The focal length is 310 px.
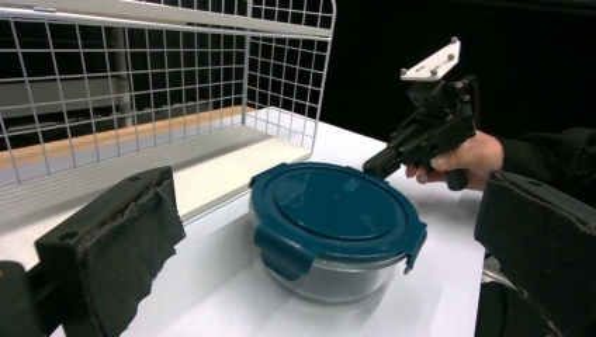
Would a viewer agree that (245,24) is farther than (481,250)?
No

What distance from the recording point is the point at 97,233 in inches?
2.29

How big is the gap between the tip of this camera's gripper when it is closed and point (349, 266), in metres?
0.116

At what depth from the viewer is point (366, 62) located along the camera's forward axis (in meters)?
0.877

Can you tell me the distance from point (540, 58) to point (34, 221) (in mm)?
981

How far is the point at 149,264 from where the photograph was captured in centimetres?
7.5

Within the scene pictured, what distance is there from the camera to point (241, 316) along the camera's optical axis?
0.754 feet

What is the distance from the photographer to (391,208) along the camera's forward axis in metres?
0.274

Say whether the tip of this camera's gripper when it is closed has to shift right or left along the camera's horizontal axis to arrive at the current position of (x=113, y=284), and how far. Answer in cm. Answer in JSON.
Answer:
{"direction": "left", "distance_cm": 4.7}

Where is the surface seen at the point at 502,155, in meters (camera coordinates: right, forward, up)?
(0.241, 0.357, 0.016)

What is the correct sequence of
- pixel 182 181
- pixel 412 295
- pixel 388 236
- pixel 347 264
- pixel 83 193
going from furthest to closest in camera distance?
pixel 182 181, pixel 83 193, pixel 412 295, pixel 388 236, pixel 347 264

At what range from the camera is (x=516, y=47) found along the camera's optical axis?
734 mm

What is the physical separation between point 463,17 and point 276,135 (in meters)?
0.582

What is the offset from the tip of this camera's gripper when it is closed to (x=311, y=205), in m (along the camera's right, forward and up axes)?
(0.002, 0.144, -0.024)

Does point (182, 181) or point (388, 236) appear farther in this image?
point (182, 181)

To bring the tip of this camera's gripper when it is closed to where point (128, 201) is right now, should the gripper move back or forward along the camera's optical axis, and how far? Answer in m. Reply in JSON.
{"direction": "back", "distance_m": 0.045}

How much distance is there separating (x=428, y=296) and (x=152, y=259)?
0.875 ft

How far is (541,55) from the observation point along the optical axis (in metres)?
0.720

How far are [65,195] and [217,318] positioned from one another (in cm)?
20.9

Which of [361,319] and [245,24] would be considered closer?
[361,319]

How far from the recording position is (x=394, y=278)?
0.288 meters

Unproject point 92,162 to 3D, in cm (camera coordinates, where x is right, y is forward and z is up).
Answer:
(-25.5, 37.6, 0.8)

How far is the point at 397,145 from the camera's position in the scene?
35.1cm

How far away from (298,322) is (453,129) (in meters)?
0.246

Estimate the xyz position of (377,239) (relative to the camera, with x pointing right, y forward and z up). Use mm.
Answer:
(61, 234, -54)

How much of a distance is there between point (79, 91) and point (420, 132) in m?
0.418

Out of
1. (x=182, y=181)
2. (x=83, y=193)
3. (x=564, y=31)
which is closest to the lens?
(x=83, y=193)
